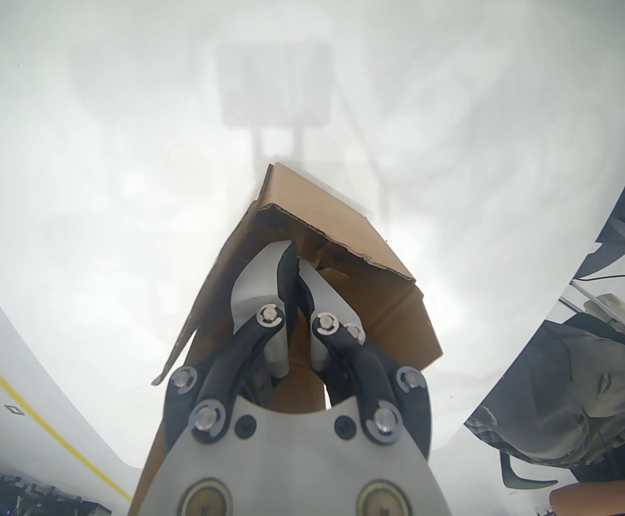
**Question:** distance from camera to the carton located at (x=342, y=229) in mm?
**Answer:** I'd say 126 mm.

**Question:** How far is the spot at (x=327, y=307) to the carton located at (x=342, y=229) in mm?
**Answer:** Close to 46 mm.

**Question:** Which object lies further away from the lens, the spot at (x=165, y=287) or the spot at (x=278, y=360)?
**Answer:** It's the spot at (x=165, y=287).

**Question:** The spot at (x=507, y=350) and the spot at (x=169, y=109): which one is nearer to the camera?
**Answer:** The spot at (x=169, y=109) is nearer.

**Question:** The spot at (x=327, y=307) is less than 50 mm from camera, true?
**Answer:** no

